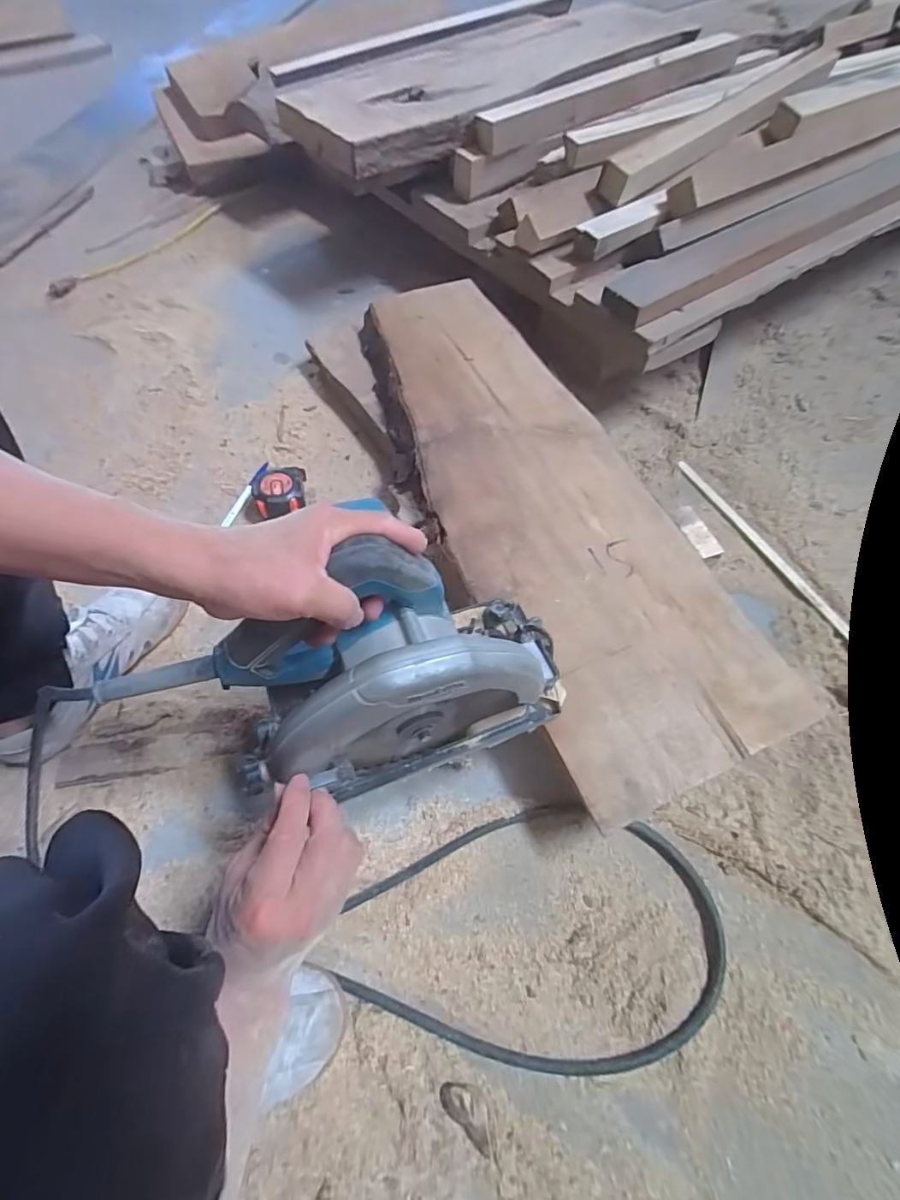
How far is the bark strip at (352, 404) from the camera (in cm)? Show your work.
Endpoints: (335, 328), (391, 481)
Real size ≈ 24.1 cm
Size in pixels = √((391 - 335)² + (481 - 328)²) = 163 px
Focal length ≈ 510 px
Distance from the camera = focal length × real size / size in pixels = 510 × 24.1 / 163 = 75.4 cm
